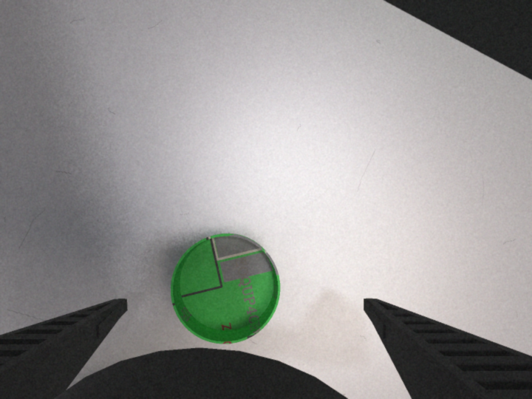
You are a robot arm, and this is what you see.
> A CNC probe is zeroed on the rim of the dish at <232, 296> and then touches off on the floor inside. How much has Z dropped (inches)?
0.6
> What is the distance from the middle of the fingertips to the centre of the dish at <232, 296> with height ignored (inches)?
0.4
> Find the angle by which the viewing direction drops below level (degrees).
86
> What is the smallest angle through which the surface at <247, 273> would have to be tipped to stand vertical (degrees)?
90
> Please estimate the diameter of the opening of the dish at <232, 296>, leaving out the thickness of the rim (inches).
2.2
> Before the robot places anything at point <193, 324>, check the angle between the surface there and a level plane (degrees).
87
